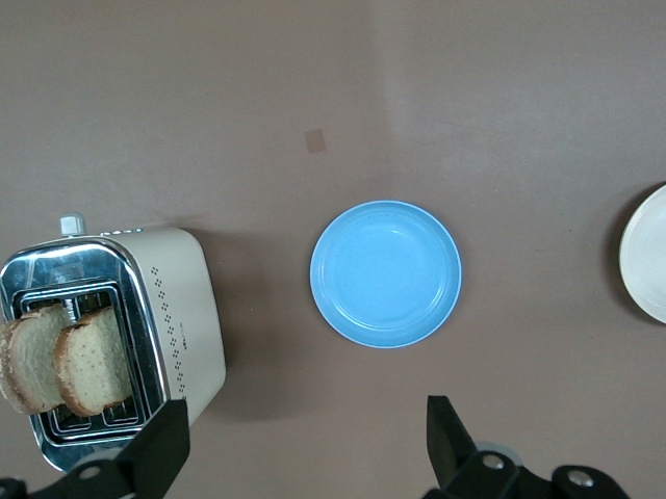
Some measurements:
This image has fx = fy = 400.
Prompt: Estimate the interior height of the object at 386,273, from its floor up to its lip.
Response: around 0.012 m

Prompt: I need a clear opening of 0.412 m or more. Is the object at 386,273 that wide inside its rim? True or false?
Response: false

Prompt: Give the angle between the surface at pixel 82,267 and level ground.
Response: around 0°

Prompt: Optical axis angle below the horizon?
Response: around 82°

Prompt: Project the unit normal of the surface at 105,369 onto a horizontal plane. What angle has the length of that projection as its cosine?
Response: around 12°

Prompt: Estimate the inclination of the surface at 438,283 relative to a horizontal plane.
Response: around 10°

